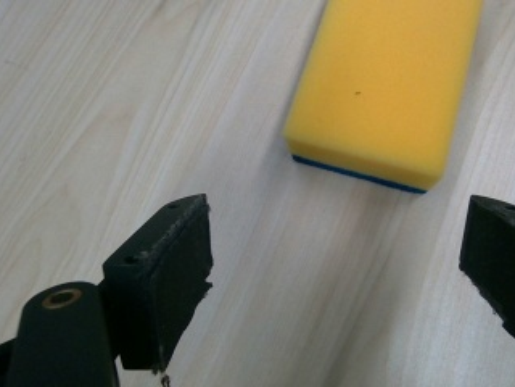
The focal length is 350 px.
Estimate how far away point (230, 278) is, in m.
0.172
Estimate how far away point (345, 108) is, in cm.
15.0
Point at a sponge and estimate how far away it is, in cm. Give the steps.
Position in the image: (387, 84)
Opposite edges: (305, 63), (459, 99)
Span in the image = √((459 − 305)² + (99 − 63)²) = 158 px
Physical span ≈ 6.8 cm
Depth = focal length × physical span / span in the image = 350 × 6.8 / 158 = 15.1 cm
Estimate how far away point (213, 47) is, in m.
0.204
